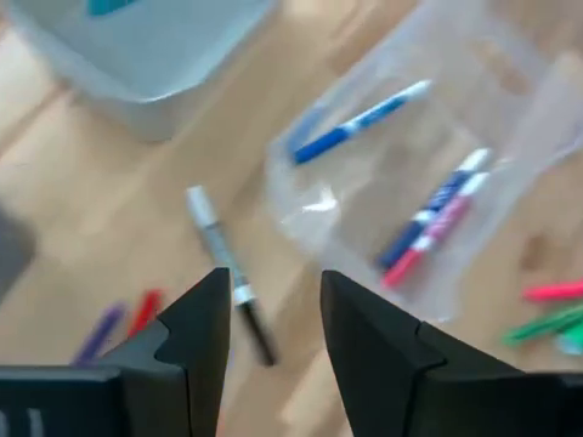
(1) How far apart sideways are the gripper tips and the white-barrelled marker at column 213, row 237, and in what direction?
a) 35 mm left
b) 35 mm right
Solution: a) 35 mm left
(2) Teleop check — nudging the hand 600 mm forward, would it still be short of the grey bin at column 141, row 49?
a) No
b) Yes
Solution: a) No
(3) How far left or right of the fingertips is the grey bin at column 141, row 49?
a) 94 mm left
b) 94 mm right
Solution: a) 94 mm left
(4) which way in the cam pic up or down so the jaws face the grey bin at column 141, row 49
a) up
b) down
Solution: a) up
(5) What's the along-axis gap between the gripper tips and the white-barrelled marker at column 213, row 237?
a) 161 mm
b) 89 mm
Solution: a) 161 mm
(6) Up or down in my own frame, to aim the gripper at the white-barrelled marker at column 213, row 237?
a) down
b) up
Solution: a) down
